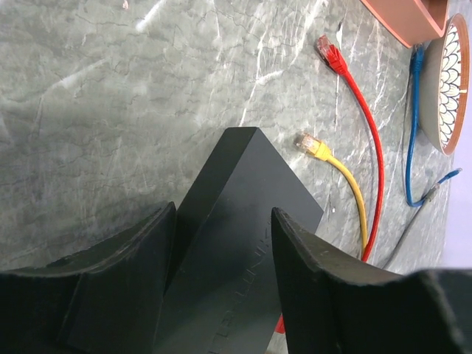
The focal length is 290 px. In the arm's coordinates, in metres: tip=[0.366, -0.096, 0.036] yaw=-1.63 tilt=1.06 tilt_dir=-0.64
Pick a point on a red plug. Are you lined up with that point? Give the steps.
Red plug: pixel (328, 51)
Where the gripper would land if lowered vertically: (223, 213)
Gap right in the image: about 0.127 m
Gap up in the image: about 0.120 m
Image right, in the arm's axes = (cos(yaw), sin(yaw)) = (cos(-1.63), sin(-1.63)) = (-0.059, -0.998)
Image up, in the arm's axes = (-sin(yaw), cos(yaw)) = (0.998, -0.059)
Move = gap right * image right + gap up * image up = 0.127 * (-0.059, -0.998) + 0.120 * (0.998, -0.059) = (0.112, -0.134) m
New position = tip + move = (0.366, -0.096) + (0.112, -0.134) = (0.478, -0.230) m
Distance to move = sqrt(0.112^2 + (-0.134)^2) = 0.175 m
Lined up (within 0.02 m)? 0.175 >= 0.02, so no
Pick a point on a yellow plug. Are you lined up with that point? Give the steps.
Yellow plug: pixel (313, 147)
Where the gripper would land if lowered vertically: (223, 213)
Gap right in the image: about 0.115 m
Gap up in the image: about 0.039 m
Image right, in the arm's axes = (cos(yaw), sin(yaw)) = (cos(-1.63), sin(-1.63)) = (-0.059, -0.998)
Image up, in the arm's axes = (-sin(yaw), cos(yaw)) = (0.998, -0.059)
Move = gap right * image right + gap up * image up = 0.115 * (-0.059, -0.998) + 0.039 * (0.998, -0.059) = (0.032, -0.117) m
New position = tip + move = (0.366, -0.096) + (0.032, -0.117) = (0.398, -0.213) m
Distance to move = sqrt(0.032^2 + (-0.117)^2) = 0.121 m
Lined up (within 0.02 m)? 0.121 >= 0.02, so no
